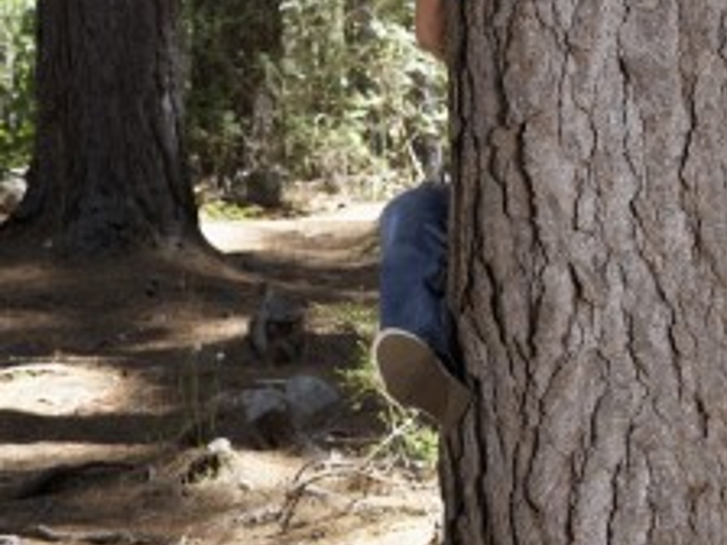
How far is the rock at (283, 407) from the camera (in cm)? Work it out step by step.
Endpoints: (243, 423), (339, 397)
Real size ~ 35.2 cm
Apparent size = sqrt((339 - 243)**2 + (423 - 397)**2) = 99 px
Focal length ~ 2540 px
Distance from the camera = focal length * real size / apparent size = 2540 * 35.2 / 99 = 903.1 cm
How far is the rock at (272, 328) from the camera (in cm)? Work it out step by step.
Endpoints: (276, 287), (276, 363)
Real size ~ 30.3 cm
Apparent size = 363 - 287 = 76 px
Distance from the camera = focal length * real size / apparent size = 2540 * 30.3 / 76 = 1012.7 cm
